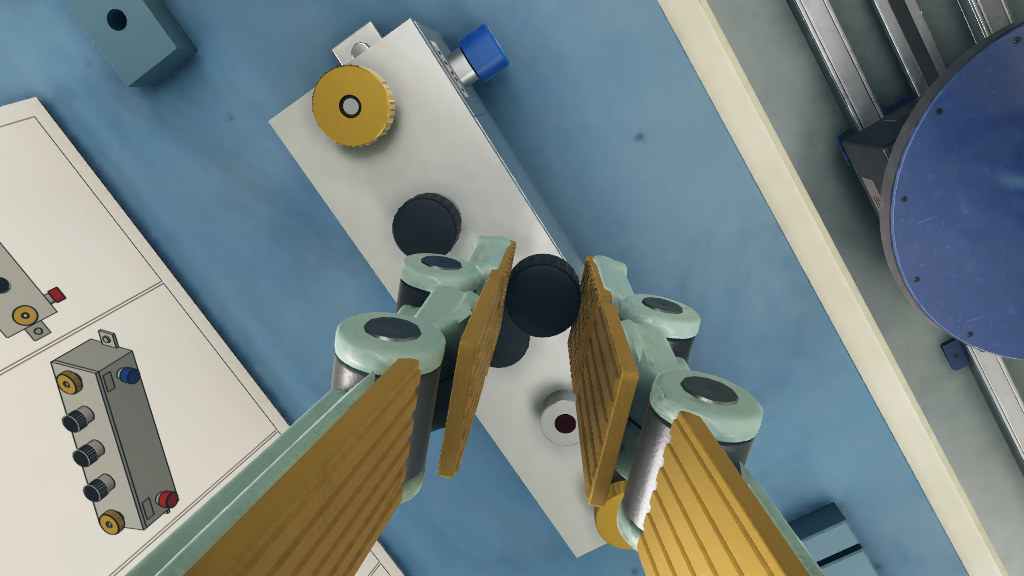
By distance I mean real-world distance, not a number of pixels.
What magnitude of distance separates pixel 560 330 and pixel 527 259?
0.026m

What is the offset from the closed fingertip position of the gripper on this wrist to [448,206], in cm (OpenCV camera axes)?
(-3.3, -4.0, 5.3)

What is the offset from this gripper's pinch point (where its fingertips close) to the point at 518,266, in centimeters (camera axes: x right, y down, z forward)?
(-0.7, -1.6, 1.4)

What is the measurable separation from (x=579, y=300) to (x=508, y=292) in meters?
0.023

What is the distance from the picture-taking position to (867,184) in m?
1.050

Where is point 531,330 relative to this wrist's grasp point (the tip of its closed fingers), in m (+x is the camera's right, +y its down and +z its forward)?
(-0.003, 0.005, 0.014)

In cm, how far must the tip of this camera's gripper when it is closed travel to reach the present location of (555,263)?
2.0

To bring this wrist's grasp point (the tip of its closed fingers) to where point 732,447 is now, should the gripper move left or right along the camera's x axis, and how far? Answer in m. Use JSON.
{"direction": "right", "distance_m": 0.031}

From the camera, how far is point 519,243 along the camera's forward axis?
277 millimetres

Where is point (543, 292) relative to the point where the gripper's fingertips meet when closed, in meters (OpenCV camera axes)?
(0.001, -0.007, 0.010)

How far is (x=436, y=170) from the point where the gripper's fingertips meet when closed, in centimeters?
9.9

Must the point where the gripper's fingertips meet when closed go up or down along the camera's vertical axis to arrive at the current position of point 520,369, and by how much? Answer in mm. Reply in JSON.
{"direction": "down", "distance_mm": 28}

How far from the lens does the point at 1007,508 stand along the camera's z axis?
131.0 cm

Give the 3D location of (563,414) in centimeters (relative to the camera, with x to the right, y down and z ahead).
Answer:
(2.4, 6.0, 31.0)

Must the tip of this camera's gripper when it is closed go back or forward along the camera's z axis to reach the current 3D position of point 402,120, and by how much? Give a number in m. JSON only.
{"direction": "forward", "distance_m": 0.066}

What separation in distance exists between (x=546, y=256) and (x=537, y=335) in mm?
26

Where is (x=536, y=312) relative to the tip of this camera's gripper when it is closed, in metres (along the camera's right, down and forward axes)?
(-0.001, -0.001, 0.012)

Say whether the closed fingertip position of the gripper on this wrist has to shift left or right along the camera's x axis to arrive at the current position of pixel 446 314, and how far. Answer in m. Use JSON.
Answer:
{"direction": "left", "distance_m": 0.023}

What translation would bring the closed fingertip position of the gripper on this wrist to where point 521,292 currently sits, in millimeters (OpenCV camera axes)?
(-6, -7, 10)

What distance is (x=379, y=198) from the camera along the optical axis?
275 mm
